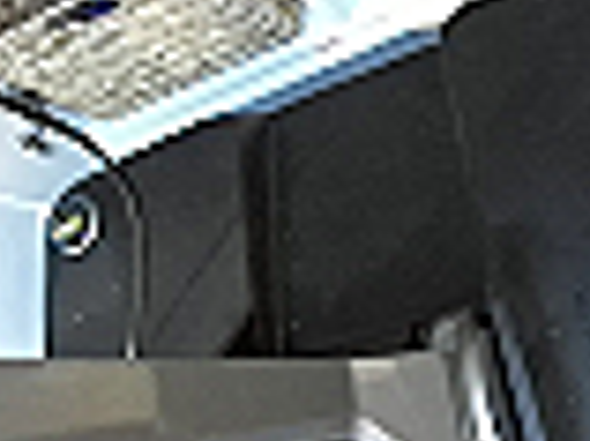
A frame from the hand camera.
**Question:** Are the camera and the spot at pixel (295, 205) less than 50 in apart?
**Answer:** yes

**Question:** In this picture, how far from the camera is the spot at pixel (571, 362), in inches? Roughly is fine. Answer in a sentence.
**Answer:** As far as I can tell, the spot at pixel (571, 362) is 15 in from the camera.

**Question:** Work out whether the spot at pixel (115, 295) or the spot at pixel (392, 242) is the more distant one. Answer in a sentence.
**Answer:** Of the two, the spot at pixel (115, 295) and the spot at pixel (392, 242), the farther is the spot at pixel (115, 295).

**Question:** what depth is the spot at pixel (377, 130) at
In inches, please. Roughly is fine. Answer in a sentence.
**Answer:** From the viewpoint of this photo, the spot at pixel (377, 130) is 22 in away.

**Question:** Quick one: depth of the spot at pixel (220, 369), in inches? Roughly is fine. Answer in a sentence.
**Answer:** From the lens, the spot at pixel (220, 369) is about 8 in away.

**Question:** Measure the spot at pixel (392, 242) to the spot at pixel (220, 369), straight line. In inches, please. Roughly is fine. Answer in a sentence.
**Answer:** Between the spot at pixel (392, 242) and the spot at pixel (220, 369), the distance is 13 in.

